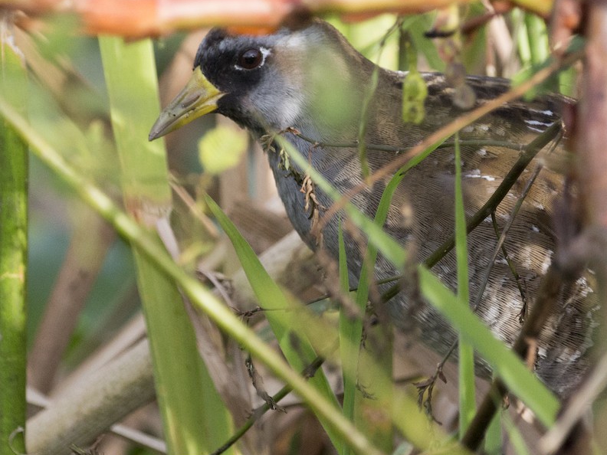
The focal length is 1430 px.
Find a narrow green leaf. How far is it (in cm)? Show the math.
Position in the image: (461, 286)
Edge pixels: (456, 135), (464, 432)
Apparent size = sqrt((464 - 456)^2 + (432 - 135)^2) = 297 px
Real size: about 6.4 cm
Distance from the camera = focal length * real size / apparent size = 1430 * 6.4 / 297 = 30.8 cm
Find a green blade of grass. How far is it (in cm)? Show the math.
Position in the image: (276, 309)
Edge pixels: (206, 195), (342, 453)
Apparent size = sqrt((342 - 206)^2 + (453 - 195)^2) = 292 px
Real size: about 7.1 cm
Distance from the camera = focal length * real size / apparent size = 1430 * 7.1 / 292 = 34.8 cm
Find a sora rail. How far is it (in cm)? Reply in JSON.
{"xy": [420, 208], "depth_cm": 41.1}
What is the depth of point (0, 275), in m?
0.373
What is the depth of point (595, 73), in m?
0.245
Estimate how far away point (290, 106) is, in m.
0.448
